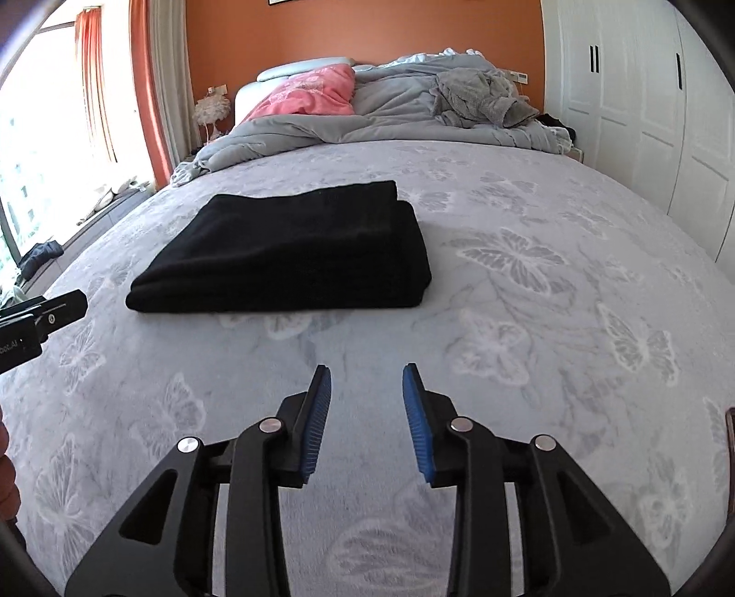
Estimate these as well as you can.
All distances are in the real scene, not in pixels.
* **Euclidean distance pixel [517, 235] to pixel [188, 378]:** 40.6 cm.
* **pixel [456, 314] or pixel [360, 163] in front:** Pixel [456, 314].
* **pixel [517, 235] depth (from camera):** 33.6 cm.
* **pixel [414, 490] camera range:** 12.7 cm.
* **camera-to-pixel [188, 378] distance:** 19.0 cm.
